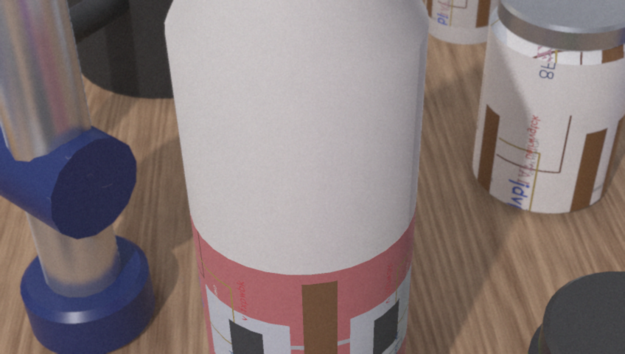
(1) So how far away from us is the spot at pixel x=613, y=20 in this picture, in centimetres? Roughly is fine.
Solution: 49
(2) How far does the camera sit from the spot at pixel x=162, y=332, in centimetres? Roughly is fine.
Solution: 49
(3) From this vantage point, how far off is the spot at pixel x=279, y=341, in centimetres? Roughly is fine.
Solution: 33
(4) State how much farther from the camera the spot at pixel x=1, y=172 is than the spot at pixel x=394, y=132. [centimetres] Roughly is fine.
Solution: 14
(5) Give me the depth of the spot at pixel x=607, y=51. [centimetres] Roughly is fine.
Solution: 49
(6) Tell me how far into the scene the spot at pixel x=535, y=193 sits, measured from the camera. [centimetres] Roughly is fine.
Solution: 55
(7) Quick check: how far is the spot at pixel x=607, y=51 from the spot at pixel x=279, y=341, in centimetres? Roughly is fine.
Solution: 27
